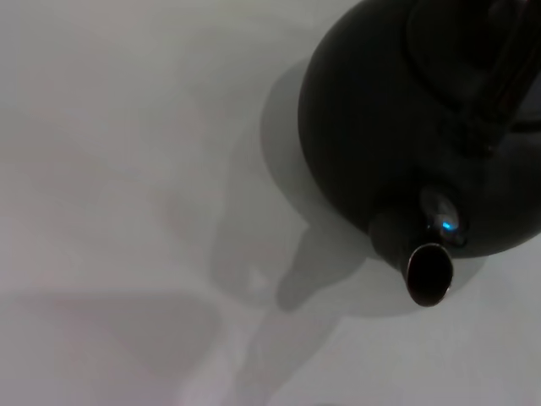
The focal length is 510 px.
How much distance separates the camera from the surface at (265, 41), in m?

0.293 metres

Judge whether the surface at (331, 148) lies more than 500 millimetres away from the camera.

No

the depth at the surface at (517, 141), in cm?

18.3 centimetres

